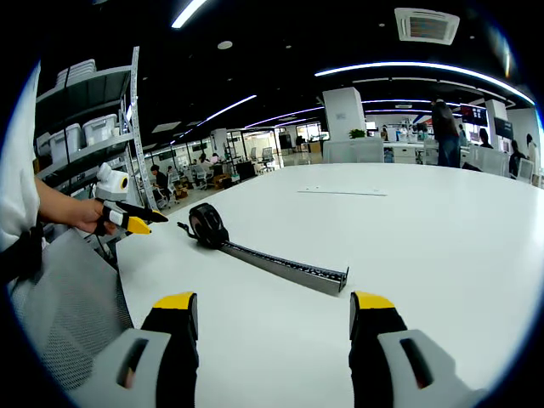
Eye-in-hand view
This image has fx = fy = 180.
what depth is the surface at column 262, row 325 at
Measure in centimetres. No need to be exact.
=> 16 cm.
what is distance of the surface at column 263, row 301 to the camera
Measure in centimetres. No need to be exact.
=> It's roughly 20 cm from the lens.
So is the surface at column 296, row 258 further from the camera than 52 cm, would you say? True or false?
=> false
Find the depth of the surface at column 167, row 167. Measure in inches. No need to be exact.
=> I'd say 192 in.
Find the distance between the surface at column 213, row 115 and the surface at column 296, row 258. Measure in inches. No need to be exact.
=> approx 219 in
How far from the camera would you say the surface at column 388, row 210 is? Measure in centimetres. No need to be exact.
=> Maybe 35 cm.
